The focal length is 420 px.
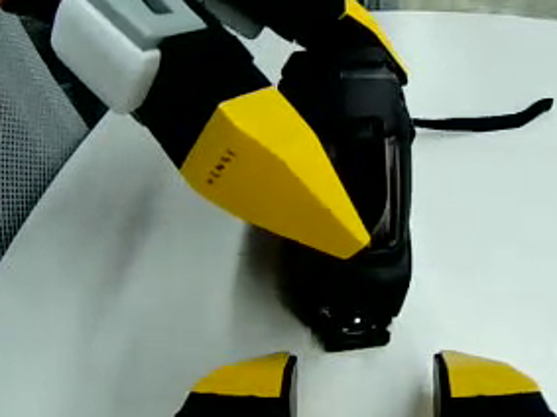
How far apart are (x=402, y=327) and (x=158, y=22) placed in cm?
13.0

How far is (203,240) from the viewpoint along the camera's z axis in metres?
0.198

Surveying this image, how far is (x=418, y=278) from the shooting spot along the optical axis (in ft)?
0.539

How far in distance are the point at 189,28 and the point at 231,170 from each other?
0.036 metres

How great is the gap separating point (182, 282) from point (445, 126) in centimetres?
17.5

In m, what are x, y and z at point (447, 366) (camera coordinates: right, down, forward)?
(0.041, 0.042, 0.095)

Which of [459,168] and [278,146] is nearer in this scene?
[278,146]

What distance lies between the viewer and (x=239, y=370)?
0.331ft

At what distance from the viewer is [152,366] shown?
0.150 metres

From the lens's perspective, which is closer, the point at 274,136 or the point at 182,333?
the point at 274,136

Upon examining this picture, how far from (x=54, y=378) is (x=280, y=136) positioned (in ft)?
0.467

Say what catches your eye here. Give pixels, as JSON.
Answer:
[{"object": "case", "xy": [363, 207]}]

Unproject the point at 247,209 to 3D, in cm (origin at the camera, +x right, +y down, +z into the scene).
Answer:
(-0.8, 0.0, 10.2)

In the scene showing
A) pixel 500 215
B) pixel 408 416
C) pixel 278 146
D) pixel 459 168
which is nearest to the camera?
pixel 278 146

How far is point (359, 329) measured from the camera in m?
0.139

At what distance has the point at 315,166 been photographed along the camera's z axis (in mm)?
97

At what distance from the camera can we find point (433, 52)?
1.120ft

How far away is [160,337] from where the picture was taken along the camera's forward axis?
160 mm
